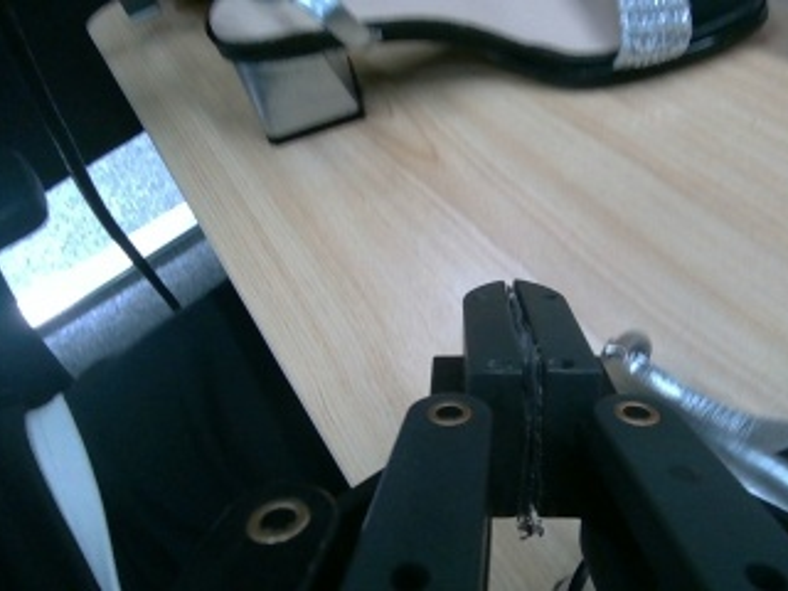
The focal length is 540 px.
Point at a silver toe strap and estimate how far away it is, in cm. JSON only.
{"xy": [663, 30], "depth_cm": 21.9}
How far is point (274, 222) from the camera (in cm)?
22.8
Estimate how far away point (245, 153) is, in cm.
25.6
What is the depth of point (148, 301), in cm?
104.7
